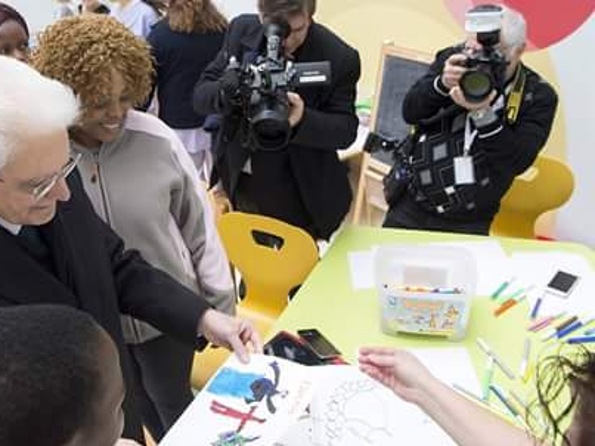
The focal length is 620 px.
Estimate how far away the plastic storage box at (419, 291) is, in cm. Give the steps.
Edge pixels: (375, 284), (476, 284)
Real size across the line of sight ≈ 24.8 cm
Apparent size = 476 − 375 = 101 px
Depth = focal length × real size ÷ apparent size = 620 × 24.8 ÷ 101 = 152.2 cm
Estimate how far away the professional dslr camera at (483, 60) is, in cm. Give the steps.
Edge pixels: (486, 5), (477, 103)
Real size across the line of sight ≈ 29.3 cm
Apparent size = √((486 − 477)² + (103 − 5)²) = 98 px
Depth = focal length × real size ÷ apparent size = 620 × 29.3 ÷ 98 = 185.4 cm
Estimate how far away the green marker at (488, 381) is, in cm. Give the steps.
Edge pixels: (491, 357), (486, 400)
Real size across the line of sight ≈ 9.9 cm
Apparent size = √((491 − 486)² + (400 − 357)²) = 43 px
Depth = focal length × real size ÷ apparent size = 620 × 9.9 ÷ 43 = 142.7 cm
